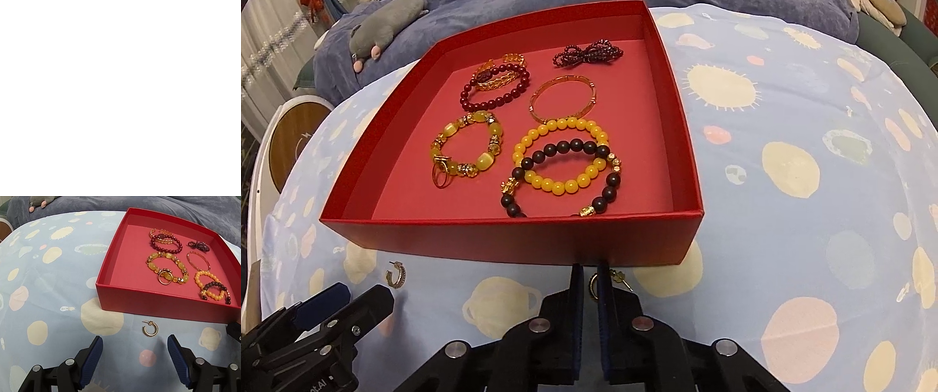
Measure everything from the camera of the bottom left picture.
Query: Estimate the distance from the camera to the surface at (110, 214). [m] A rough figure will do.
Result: 0.33 m
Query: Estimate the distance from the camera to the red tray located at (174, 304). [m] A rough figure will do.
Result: 0.11 m
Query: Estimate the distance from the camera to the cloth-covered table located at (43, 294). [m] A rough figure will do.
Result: 0.16 m
